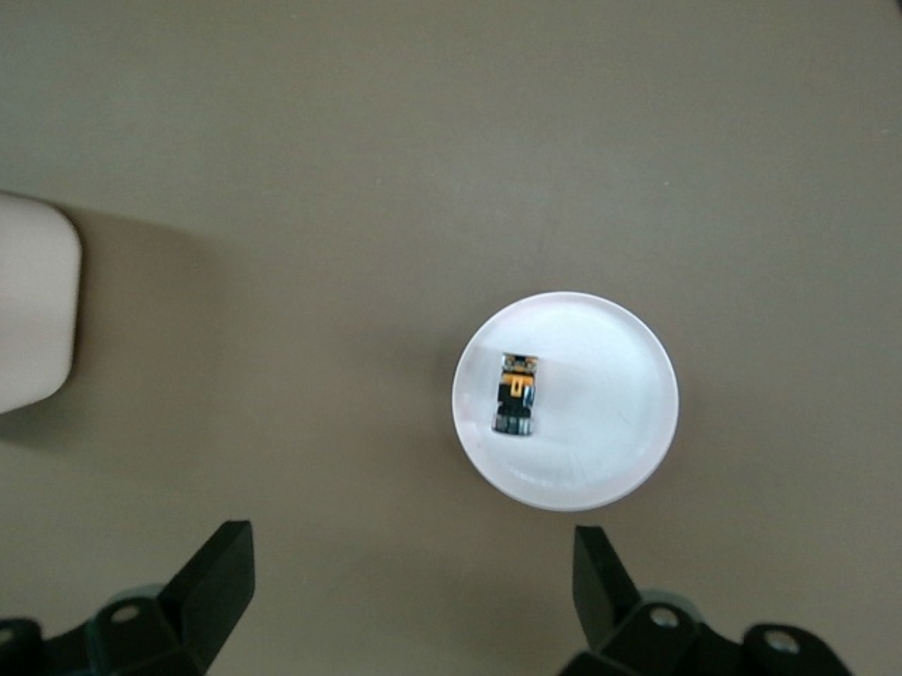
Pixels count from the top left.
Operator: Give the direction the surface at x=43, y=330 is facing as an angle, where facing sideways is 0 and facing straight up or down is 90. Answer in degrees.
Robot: 10
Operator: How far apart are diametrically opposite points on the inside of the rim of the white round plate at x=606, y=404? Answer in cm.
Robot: 17.1
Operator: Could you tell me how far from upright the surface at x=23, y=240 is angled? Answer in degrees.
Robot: 16
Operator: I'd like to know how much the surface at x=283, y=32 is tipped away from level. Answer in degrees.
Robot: 0
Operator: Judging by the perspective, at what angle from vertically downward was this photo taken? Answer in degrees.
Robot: 12
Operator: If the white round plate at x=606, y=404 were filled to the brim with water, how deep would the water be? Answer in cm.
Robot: 1.2
